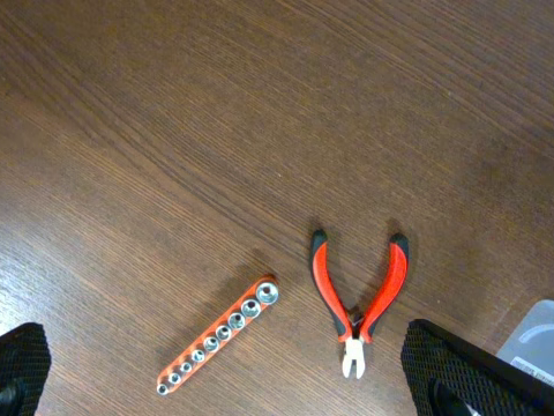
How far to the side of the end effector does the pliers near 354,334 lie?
9.4 cm to the right
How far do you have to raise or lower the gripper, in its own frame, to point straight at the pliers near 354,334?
13.2 cm down
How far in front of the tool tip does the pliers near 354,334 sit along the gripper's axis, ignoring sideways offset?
roughly 13.6 cm
